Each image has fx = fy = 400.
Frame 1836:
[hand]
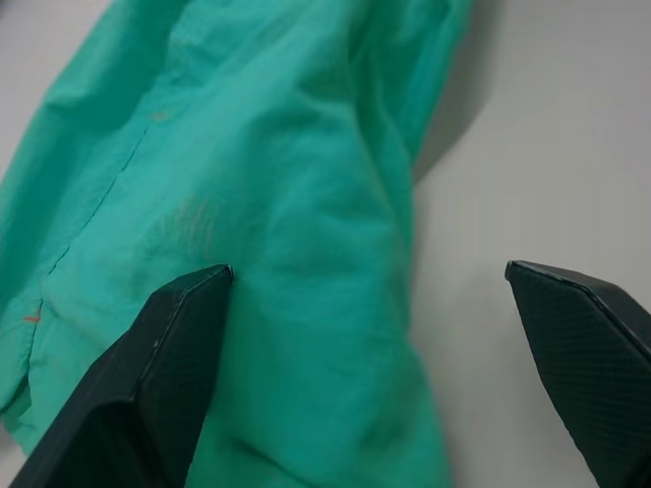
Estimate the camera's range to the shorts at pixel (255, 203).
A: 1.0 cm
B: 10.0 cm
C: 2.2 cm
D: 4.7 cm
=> B
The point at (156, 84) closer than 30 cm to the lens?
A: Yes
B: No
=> A
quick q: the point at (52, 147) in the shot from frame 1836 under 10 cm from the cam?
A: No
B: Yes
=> A
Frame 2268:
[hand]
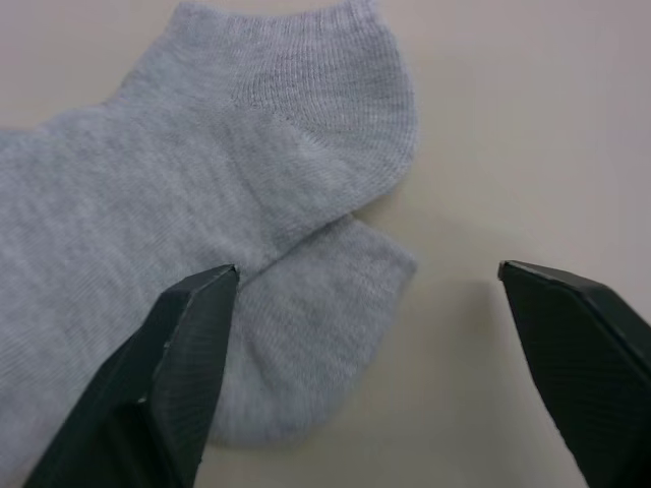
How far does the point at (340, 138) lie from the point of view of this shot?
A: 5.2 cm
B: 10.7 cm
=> B
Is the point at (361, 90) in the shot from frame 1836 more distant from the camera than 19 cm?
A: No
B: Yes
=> A
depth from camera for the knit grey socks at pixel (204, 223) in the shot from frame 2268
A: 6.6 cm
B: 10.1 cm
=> B
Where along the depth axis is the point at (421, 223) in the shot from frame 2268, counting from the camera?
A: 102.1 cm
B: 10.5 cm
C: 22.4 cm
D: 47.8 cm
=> B
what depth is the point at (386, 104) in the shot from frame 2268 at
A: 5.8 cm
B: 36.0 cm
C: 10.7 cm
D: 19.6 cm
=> C
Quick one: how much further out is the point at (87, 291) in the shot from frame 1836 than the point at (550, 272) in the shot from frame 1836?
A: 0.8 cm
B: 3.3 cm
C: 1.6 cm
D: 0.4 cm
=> B
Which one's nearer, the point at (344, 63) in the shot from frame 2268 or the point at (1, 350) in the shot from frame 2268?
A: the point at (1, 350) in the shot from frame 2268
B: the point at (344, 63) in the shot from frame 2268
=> A
